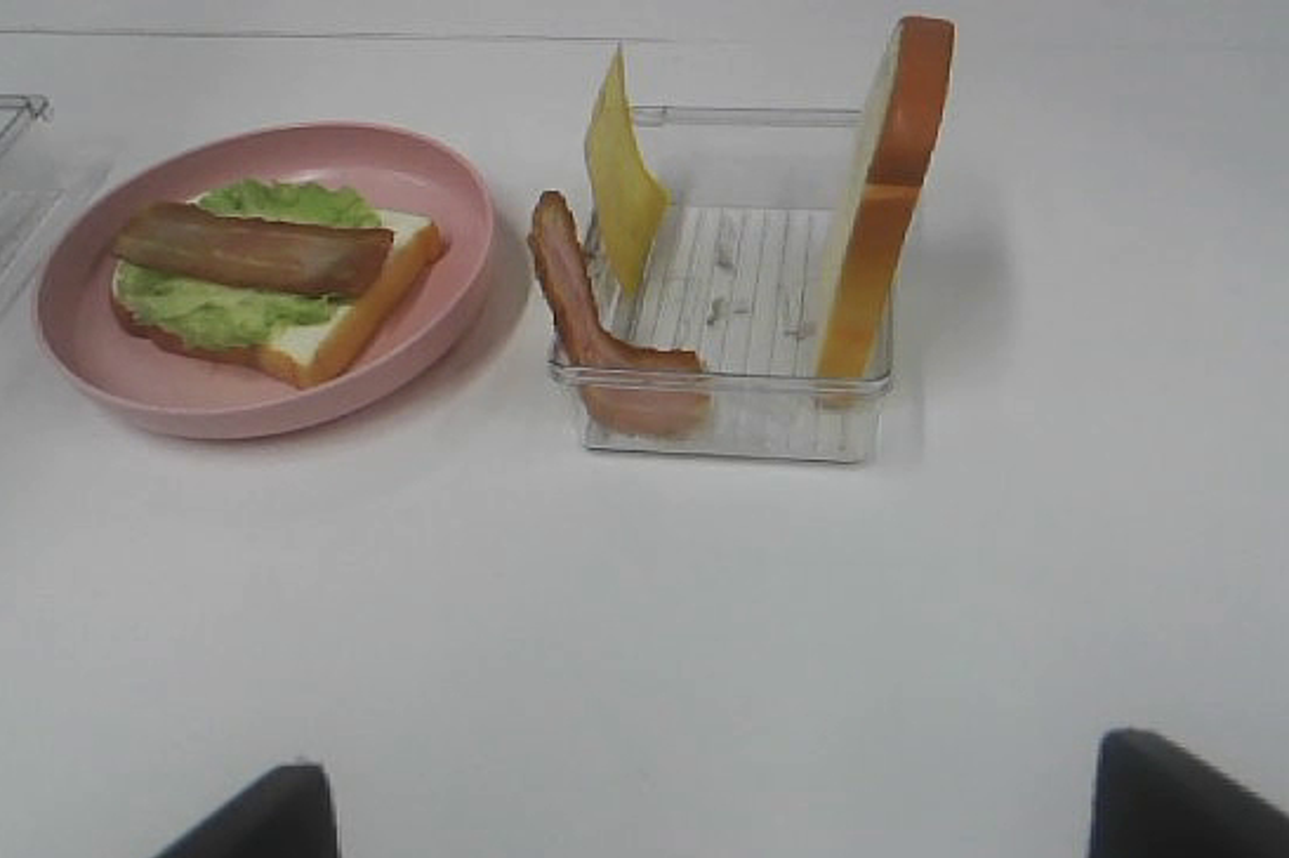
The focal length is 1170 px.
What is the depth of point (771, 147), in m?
0.57
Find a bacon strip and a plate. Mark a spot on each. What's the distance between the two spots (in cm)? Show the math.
Bacon strip: pixel (168, 236), depth ≈ 54.4 cm
Plate: pixel (173, 394), depth ≈ 51.3 cm
Difference across the image ≈ 7.7 cm
Depth difference = 54.4 - 51.3 = 3.1 cm
Total distance = √(difference across the image² + depth difference²) = √(7.7² + 3.1²) = 8.3 cm
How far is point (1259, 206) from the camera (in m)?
0.57
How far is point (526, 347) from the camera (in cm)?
53.4
